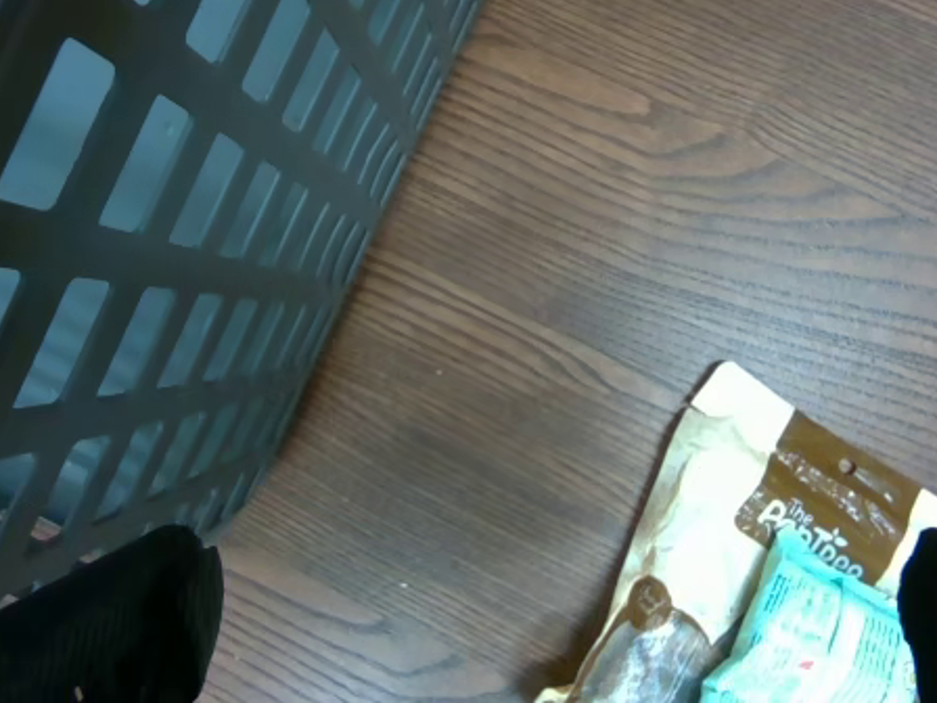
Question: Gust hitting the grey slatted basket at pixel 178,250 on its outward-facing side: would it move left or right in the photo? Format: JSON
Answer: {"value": "right"}

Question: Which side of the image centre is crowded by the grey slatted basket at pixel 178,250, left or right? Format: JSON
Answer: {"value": "left"}

